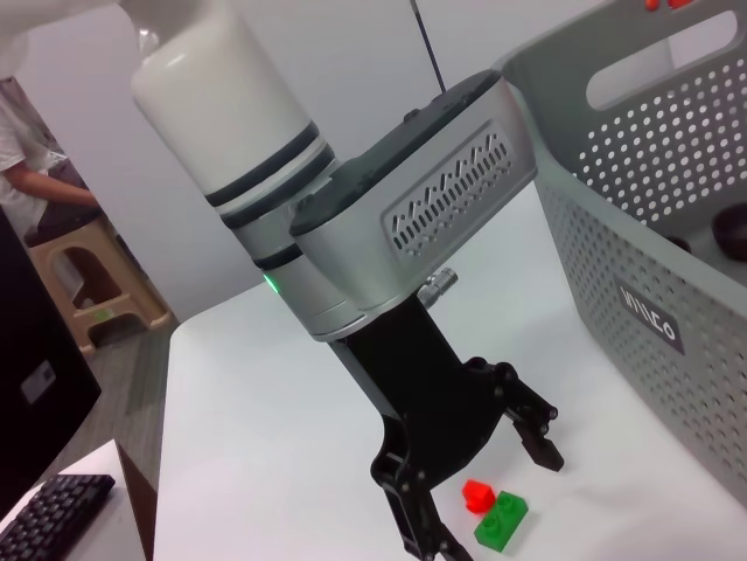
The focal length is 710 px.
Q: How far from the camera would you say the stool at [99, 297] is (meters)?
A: 2.645 meters
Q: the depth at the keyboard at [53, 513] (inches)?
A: 34.8 inches
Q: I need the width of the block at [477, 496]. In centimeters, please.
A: 1.9 centimeters
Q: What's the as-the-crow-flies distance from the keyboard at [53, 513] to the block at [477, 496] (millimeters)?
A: 681 millimeters
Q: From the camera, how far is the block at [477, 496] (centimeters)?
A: 41.0 centimeters
